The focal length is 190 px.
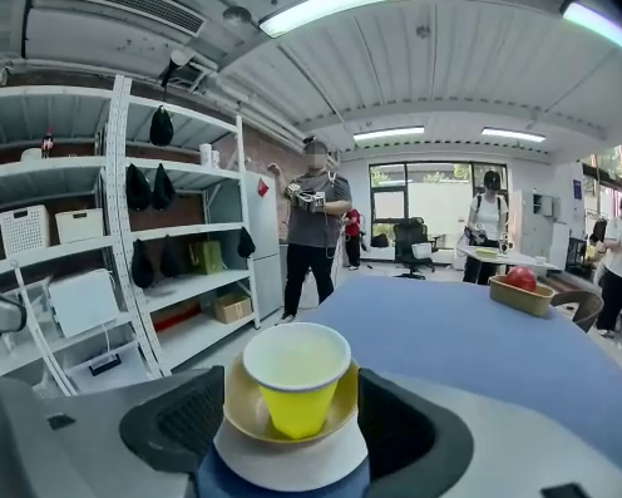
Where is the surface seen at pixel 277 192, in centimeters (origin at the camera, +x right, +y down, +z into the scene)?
(-52.8, -93.4, 304.2)

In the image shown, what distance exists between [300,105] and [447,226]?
3.902 metres

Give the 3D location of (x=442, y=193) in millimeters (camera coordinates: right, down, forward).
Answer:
(3038, -1336, 4011)

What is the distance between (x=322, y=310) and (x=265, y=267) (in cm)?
156.1

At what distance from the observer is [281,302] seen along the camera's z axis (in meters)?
2.159

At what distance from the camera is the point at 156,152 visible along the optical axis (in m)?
1.309

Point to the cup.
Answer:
(294,381)

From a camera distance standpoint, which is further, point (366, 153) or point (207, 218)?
point (366, 153)

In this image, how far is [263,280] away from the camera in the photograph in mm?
1845

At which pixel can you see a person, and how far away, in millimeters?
[316, 238], 1542 millimeters

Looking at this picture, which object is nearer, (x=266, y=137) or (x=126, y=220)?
(x=126, y=220)

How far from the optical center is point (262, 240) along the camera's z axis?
1824mm

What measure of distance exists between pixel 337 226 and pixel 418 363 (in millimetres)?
1397

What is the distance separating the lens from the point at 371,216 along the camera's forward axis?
186.25 inches

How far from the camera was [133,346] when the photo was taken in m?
0.646

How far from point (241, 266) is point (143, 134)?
1.408m

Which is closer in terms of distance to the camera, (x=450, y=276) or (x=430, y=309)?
(x=430, y=309)

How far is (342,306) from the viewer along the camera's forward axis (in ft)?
1.331

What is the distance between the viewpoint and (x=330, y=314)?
37.2 cm
